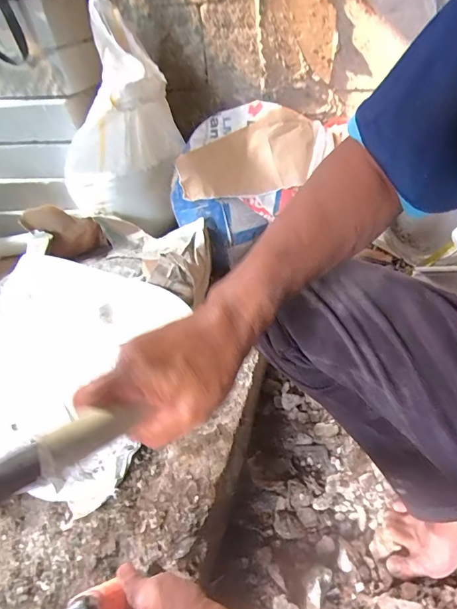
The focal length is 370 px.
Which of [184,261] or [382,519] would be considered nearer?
[382,519]

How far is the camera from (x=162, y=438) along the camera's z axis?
256 mm

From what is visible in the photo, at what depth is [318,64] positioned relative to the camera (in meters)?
0.885

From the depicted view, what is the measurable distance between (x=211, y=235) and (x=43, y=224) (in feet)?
1.211

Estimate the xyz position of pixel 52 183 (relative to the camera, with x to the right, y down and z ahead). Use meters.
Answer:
(-0.478, -0.331, 1.018)

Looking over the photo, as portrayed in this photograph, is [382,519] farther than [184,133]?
No

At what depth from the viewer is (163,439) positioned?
0.842 feet

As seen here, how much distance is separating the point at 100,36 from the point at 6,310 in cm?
60.4

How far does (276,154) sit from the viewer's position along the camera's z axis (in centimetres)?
85.1

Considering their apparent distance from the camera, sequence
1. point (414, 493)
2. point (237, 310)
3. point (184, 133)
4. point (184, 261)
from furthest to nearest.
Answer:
point (184, 133) → point (184, 261) → point (414, 493) → point (237, 310)

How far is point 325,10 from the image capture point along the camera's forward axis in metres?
0.802

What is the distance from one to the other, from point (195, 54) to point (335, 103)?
1.235 feet

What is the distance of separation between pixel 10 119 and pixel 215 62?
0.523 meters

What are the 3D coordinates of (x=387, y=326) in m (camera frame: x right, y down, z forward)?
(0.164, 0.023, 0.377)

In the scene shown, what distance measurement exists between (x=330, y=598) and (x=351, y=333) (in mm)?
373

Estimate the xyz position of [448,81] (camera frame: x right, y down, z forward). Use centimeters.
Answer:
(14.3, -14.5, 23.1)

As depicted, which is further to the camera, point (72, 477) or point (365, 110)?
point (72, 477)

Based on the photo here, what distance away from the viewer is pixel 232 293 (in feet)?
0.930

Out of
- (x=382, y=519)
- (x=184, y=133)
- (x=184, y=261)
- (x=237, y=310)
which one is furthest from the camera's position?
(x=184, y=133)

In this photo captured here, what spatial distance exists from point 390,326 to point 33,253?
2.361 feet

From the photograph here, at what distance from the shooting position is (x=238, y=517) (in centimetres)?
58.1

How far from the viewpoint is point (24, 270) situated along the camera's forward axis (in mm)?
770

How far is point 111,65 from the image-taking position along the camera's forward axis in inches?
28.69
